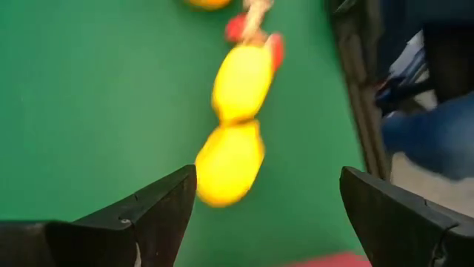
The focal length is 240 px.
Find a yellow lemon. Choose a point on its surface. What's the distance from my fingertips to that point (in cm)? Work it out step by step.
Where the fingertips would meet: at (261, 178), depth ≈ 11.0 cm
Yellow lemon: at (229, 159), depth ≈ 18.0 cm
Ahead = object depth - fingertip depth = 18.0 - 11.0 = 7.0 cm
Right of the fingertips ≈ -1.7 cm
Down from the fingertips ≈ -0.2 cm
Straight-line distance = sqrt(ahead^2 + right^2 + down^2) = sqrt(7.0^2 + (-1.7)^2 + (-0.2)^2) = 7.2 cm
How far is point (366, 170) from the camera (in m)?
0.242
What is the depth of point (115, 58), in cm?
22.4
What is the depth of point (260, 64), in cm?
20.0
